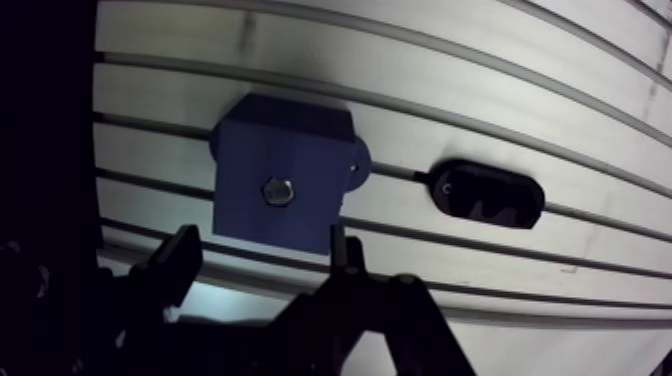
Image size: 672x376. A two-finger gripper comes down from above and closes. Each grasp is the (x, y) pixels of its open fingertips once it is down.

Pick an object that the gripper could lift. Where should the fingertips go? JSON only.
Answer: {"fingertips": [[477, 225], [502, 163]]}

